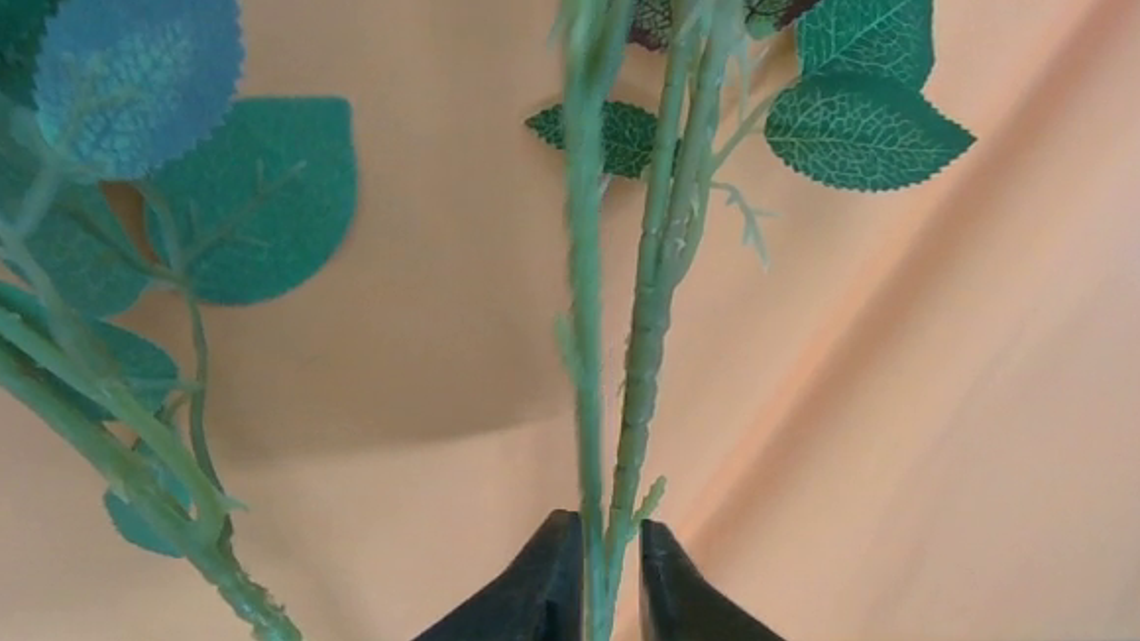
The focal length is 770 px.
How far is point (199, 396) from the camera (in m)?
0.136
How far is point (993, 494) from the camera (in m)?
0.256
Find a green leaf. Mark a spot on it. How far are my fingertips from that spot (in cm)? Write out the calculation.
Where the fingertips would meet: pixel (608, 531), depth ≈ 14.9 cm
Green leaf: pixel (852, 132), depth ≈ 16.7 cm
Ahead = object depth − fingertip depth = 16.7 − 14.9 = 1.8 cm
Right of the fingertips ≈ 5.3 cm
Down from the fingertips ≈ -8.4 cm
Total distance = √(ahead² + right² + down²) = √(1.8² + 5.3² + (-8.4)²) = 10.1 cm
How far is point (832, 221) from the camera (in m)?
0.192
